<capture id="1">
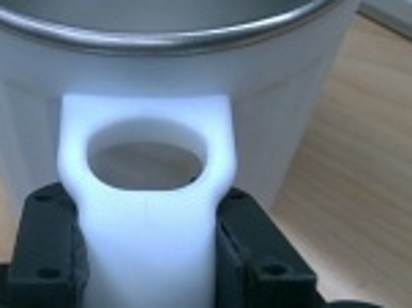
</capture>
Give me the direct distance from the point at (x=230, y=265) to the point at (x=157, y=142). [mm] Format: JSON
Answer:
{"value_mm": 23}
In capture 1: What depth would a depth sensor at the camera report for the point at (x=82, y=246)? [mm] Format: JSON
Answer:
{"value_mm": 76}
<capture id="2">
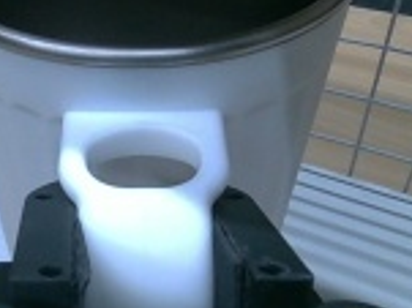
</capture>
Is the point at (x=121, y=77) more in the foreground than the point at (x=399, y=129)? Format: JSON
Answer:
{"value": true}
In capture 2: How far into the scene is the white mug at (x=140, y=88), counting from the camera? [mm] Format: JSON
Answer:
{"value_mm": 87}
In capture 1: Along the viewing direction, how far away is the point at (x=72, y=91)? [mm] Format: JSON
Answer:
{"value_mm": 84}
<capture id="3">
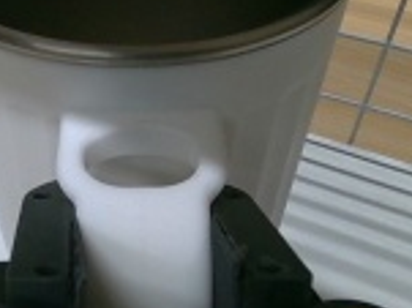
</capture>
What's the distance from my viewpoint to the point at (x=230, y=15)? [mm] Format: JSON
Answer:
{"value_mm": 160}
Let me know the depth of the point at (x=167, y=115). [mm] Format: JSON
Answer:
{"value_mm": 86}
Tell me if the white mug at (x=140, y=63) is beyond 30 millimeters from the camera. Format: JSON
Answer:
{"value": true}
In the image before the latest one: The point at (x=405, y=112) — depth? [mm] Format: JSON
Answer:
{"value_mm": 362}
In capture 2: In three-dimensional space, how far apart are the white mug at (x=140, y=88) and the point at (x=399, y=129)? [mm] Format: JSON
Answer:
{"value_mm": 286}
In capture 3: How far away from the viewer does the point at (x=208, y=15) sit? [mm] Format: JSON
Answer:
{"value_mm": 164}
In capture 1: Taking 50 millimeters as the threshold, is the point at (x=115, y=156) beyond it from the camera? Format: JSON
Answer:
{"value": true}
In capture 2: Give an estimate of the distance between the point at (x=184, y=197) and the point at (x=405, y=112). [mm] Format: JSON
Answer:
{"value_mm": 302}
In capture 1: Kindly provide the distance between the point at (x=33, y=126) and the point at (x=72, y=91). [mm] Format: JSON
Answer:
{"value_mm": 14}
